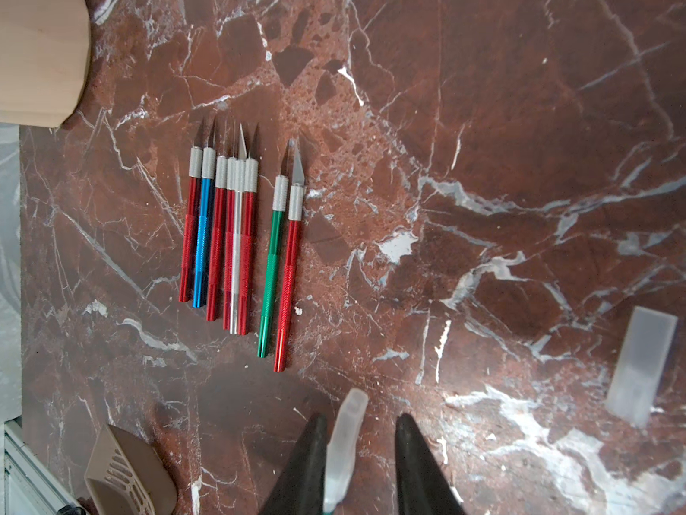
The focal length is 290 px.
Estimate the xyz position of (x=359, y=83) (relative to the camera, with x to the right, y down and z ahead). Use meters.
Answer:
(0.010, -0.092, 0.166)

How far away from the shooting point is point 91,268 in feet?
1.08

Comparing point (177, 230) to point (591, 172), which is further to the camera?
point (177, 230)

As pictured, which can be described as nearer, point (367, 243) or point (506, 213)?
point (506, 213)

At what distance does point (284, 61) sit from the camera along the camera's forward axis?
0.19 m

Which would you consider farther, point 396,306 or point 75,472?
point 75,472

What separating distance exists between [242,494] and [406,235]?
22.2cm

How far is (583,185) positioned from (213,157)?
0.743ft

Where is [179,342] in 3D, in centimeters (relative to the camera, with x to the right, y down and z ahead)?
(-13.9, 6.8, 25.7)

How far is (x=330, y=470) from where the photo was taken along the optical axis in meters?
0.10

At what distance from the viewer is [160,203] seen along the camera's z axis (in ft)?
0.86

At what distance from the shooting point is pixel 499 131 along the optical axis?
0.13m

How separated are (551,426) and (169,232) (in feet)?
0.96

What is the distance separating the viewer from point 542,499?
0.419 ft

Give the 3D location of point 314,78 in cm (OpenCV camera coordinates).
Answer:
(-1.7, -10.2, 18.0)

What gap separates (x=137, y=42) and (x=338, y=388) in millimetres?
324

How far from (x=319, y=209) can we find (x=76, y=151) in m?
0.33

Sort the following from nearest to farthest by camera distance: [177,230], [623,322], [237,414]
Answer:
[623,322] < [237,414] < [177,230]

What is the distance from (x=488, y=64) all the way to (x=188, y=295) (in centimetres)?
25.0

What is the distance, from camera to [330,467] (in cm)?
9.9

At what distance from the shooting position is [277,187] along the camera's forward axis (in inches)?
7.43

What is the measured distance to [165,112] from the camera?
0.837 feet

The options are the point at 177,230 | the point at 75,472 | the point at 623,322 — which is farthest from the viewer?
the point at 75,472
